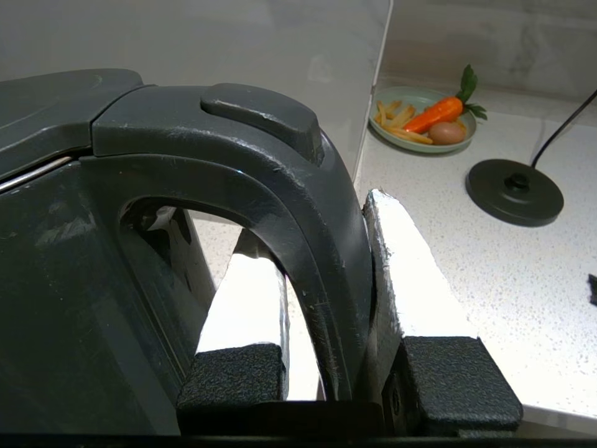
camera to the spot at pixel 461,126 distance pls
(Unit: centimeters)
About 70.4 centimeters.
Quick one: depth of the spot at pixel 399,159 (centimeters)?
68.3 centimeters or so.
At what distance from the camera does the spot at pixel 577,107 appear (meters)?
Close to 0.791 meters.
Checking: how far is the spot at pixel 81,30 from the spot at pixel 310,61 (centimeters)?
Close to 22.7 centimeters.
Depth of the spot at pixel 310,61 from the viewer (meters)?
Around 0.386 meters.
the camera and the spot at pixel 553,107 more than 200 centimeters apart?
nope
